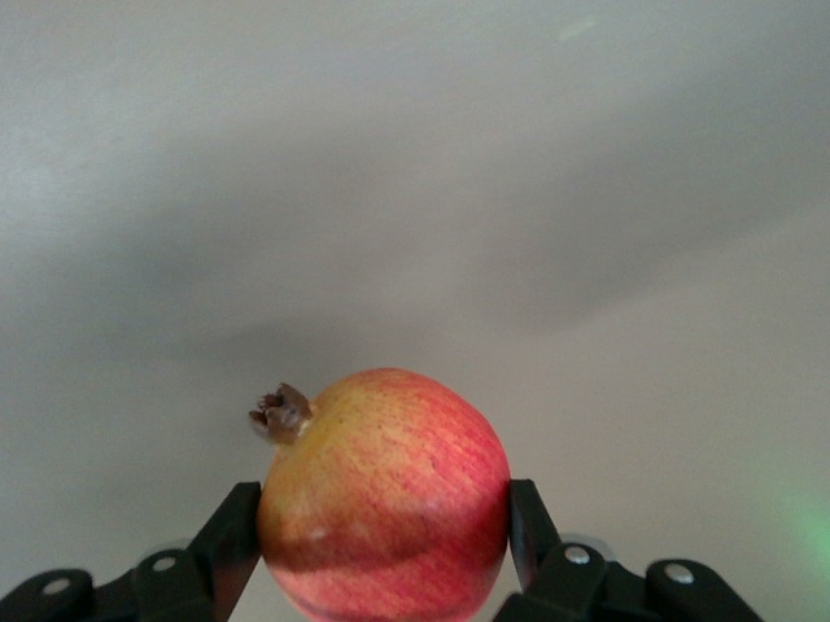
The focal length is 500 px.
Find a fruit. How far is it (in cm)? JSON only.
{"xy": [381, 517], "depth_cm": 12.3}
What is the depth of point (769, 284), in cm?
30.0
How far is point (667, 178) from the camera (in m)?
0.267
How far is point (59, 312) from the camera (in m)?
0.278
